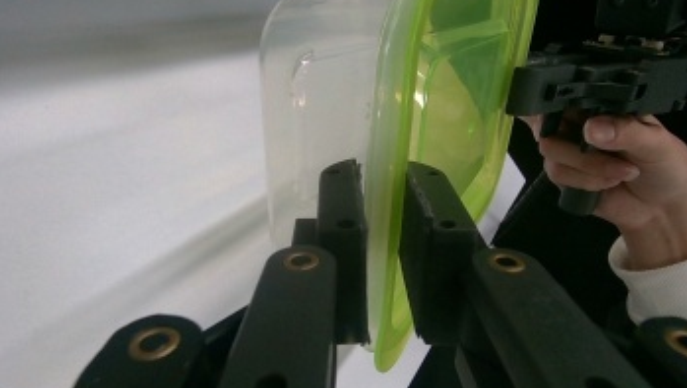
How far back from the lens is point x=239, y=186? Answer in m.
0.239 meters
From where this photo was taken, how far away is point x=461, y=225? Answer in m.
0.085 meters
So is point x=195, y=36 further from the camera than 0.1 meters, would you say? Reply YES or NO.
YES
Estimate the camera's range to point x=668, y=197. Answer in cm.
26.5 centimeters
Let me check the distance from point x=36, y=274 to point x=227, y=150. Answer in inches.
4.4 inches
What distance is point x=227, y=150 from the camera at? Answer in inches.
9.6 inches
